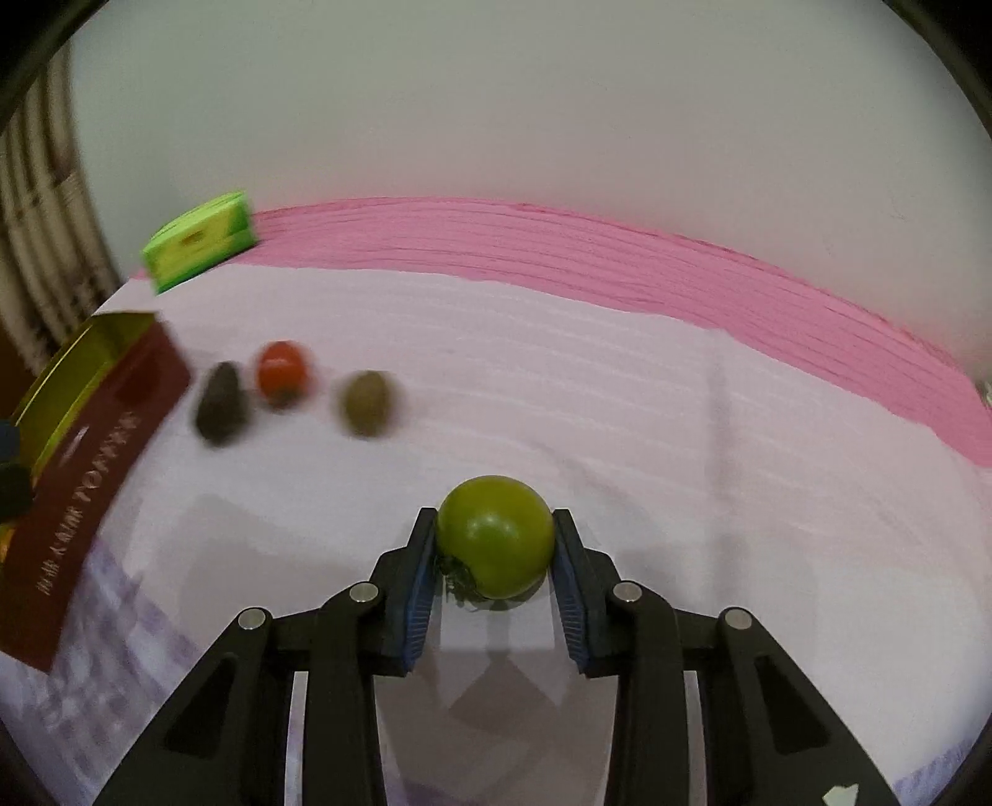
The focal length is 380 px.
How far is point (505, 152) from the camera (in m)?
0.291
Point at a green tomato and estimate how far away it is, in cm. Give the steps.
Pixel: (494, 537)
Edges: (436, 538), (554, 538)
Size in pixels = 554 - 436 = 118 px
Real size: about 3.1 cm
Distance = focal length * real size / size in pixels = 380 * 3.1 / 118 = 10.0 cm
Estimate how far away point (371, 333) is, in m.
0.201
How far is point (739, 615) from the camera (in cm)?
6.1
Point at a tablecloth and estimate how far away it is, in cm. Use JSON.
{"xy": [620, 385], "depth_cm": 17.2}
